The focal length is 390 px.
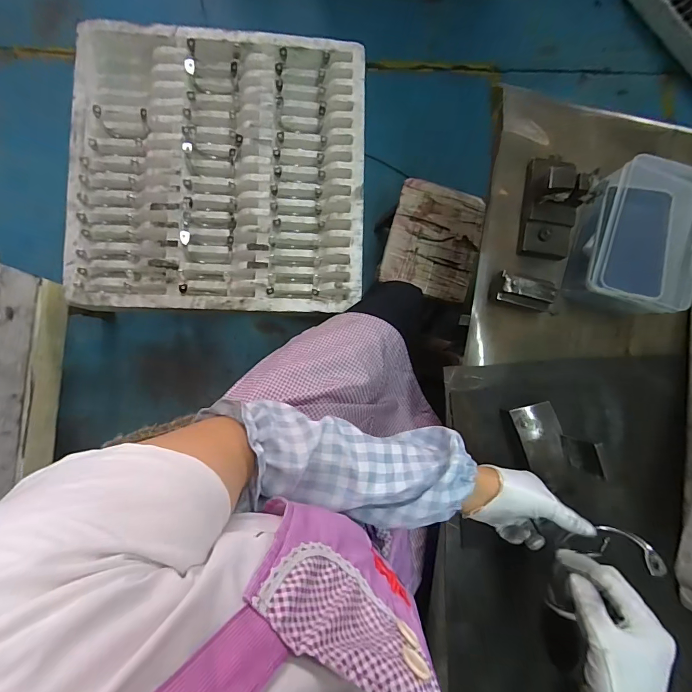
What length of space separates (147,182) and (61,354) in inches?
14.87

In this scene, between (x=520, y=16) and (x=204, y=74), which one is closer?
(x=204, y=74)

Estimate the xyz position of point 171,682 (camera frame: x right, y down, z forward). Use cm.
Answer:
(-7.0, 13.5, 15.5)

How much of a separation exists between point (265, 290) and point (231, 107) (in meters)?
0.38

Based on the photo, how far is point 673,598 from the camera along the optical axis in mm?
529

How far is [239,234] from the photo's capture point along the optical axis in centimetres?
74.4

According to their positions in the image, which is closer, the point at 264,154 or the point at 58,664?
the point at 58,664

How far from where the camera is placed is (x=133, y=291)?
733 millimetres

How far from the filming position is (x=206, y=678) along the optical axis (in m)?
0.16

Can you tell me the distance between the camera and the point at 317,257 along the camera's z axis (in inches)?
30.19

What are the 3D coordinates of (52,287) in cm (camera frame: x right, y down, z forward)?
(-55.3, -11.0, 72.8)

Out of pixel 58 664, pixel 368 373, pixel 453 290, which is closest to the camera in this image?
pixel 58 664

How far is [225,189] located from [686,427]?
0.86 meters

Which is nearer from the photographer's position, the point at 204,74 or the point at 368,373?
the point at 368,373

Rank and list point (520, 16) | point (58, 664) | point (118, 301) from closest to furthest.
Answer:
point (58, 664) → point (118, 301) → point (520, 16)

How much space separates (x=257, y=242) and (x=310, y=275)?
123 millimetres

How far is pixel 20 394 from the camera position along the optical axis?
67.0cm

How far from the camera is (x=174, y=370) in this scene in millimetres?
1284

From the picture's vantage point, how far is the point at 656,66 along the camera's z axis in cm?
143.7

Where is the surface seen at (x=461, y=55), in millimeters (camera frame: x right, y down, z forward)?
(416, -1051, 1395)

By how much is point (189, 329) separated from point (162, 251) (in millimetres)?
596

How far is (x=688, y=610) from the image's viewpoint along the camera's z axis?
20.21 inches

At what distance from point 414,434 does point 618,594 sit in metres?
0.22
